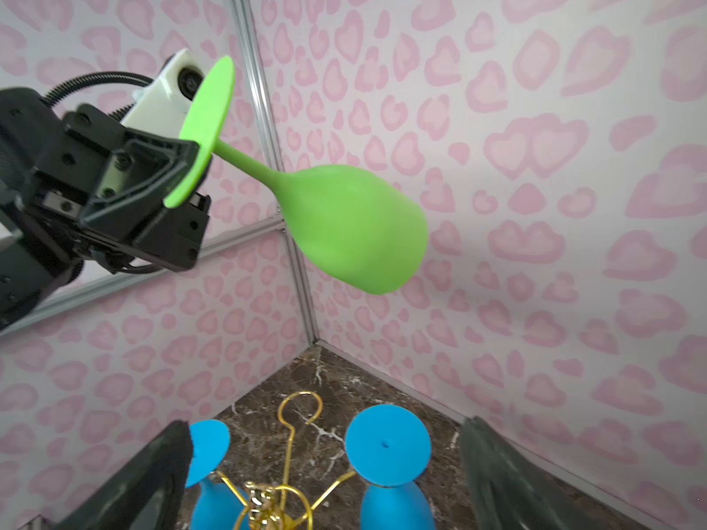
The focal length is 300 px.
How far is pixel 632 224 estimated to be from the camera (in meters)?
0.397

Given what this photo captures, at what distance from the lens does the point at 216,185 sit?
2.358 ft

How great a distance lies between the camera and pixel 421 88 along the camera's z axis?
0.510m

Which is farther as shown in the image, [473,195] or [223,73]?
[473,195]

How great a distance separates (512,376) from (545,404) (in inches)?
2.33

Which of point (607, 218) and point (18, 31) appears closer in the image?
point (607, 218)

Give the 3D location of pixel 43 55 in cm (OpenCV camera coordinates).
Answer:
(-55.3, -35.0, 47.5)

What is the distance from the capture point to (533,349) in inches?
20.72

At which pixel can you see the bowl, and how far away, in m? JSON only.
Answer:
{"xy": [351, 230], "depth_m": 0.192}

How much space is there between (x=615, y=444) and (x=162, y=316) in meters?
0.885

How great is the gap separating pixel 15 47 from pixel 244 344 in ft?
2.413

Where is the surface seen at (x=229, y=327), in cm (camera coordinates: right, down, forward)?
(-35.0, 16.5, 80.1)

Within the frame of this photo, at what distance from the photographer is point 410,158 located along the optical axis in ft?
1.843

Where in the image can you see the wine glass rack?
(269, 500)

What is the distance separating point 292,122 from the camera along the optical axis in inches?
28.85

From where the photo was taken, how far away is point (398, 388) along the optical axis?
74.6 centimetres

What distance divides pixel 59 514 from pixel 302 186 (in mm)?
897

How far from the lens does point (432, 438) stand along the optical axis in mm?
615

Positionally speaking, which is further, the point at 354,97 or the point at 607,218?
the point at 354,97
